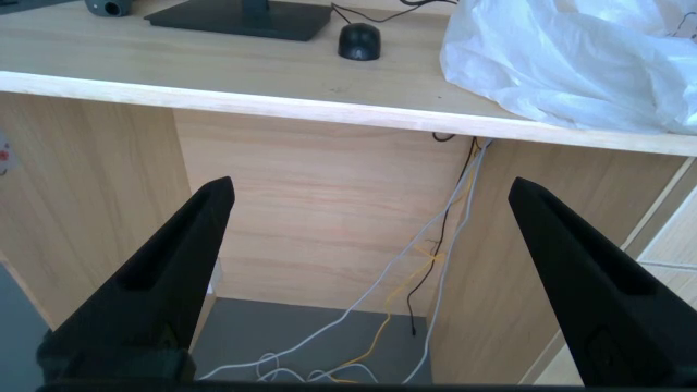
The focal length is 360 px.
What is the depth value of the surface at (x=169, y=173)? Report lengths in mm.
~836 mm
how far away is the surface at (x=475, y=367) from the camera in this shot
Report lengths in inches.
~31 in
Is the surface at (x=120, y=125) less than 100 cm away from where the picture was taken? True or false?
true
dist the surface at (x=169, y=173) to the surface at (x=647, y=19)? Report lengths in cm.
~86 cm
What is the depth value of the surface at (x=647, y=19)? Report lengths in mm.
~275 mm
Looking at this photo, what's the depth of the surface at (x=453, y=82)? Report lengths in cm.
~36 cm
